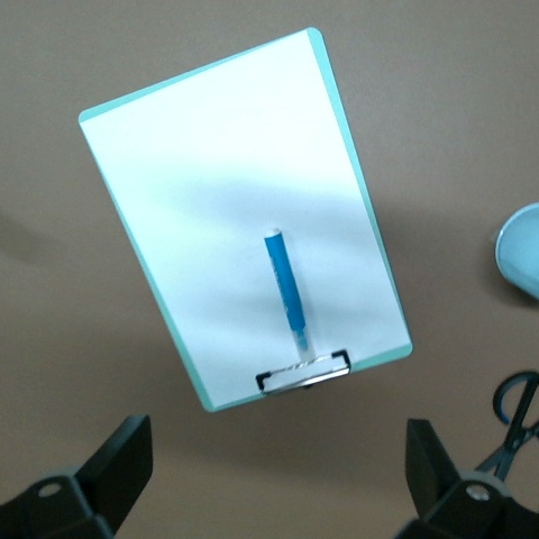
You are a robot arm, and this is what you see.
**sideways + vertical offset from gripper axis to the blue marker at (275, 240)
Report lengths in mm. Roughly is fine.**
left 19 mm, up 60 mm

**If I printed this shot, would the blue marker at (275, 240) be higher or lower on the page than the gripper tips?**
higher

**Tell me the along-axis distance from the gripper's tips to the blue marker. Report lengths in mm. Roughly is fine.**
roughly 236 mm

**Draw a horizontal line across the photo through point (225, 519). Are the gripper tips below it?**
no

